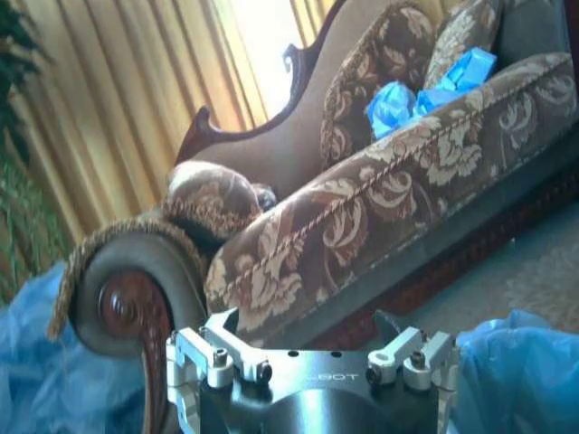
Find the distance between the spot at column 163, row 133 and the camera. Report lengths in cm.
roughly 214.2 centimetres
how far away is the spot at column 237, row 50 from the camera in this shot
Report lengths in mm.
roughly 2166 millimetres
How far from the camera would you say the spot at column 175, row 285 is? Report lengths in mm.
roughly 779 millimetres
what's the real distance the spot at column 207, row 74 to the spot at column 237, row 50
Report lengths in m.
roughly 0.257 metres
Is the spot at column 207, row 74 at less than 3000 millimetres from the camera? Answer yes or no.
yes
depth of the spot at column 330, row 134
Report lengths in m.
roughly 1.442 metres
